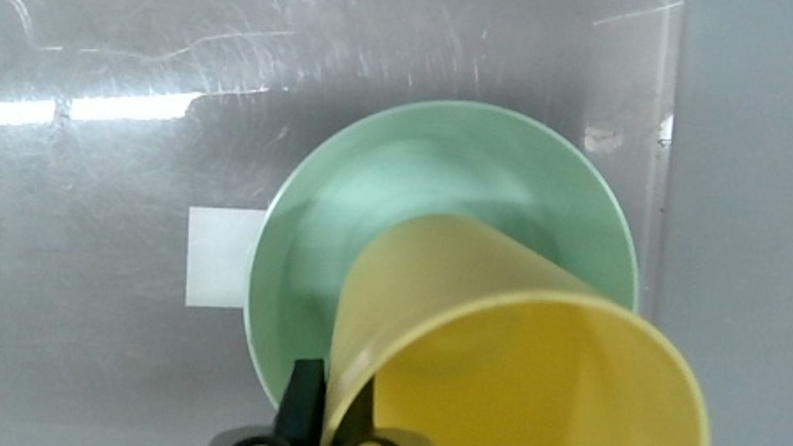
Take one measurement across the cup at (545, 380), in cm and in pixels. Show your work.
Physical span ≈ 7.4 cm
Opposite edges: (330, 380), (695, 380)
Apparent span = 695 - 330 = 365 px
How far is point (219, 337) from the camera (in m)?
0.25
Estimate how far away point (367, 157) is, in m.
0.23
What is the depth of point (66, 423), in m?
0.24
